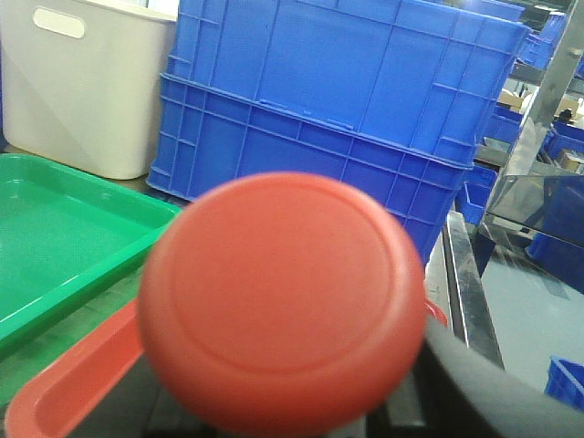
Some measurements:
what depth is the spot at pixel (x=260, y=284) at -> 7.1 cm
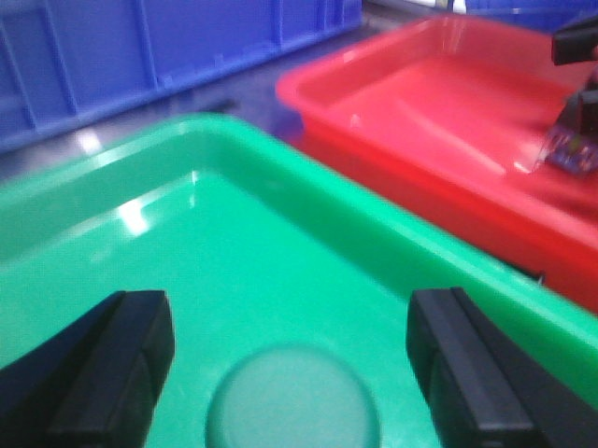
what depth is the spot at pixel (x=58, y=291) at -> 22.4 cm
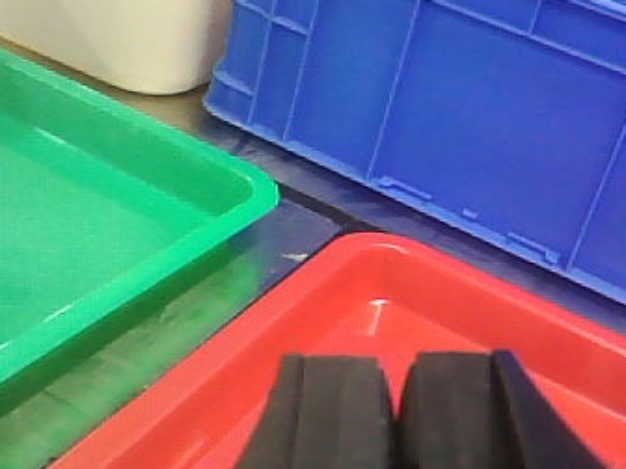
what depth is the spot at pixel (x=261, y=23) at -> 57.6 cm
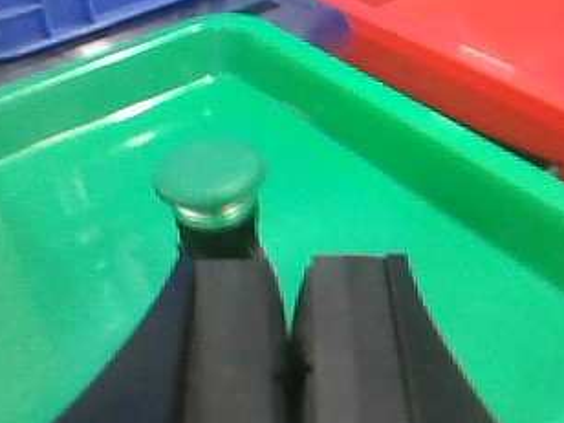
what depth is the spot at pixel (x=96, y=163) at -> 44.8 cm
